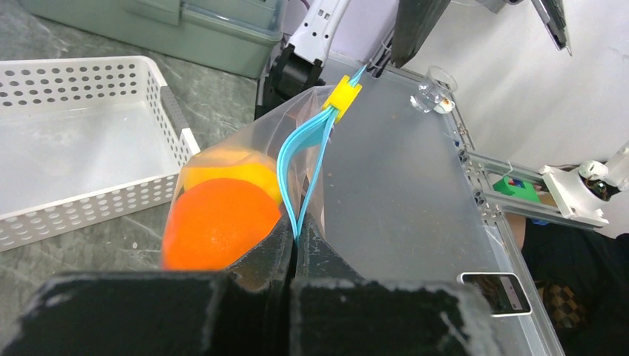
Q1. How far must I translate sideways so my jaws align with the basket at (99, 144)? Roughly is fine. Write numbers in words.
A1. left: two hundred ninety-eight millimetres

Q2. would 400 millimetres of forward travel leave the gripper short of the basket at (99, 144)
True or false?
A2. false

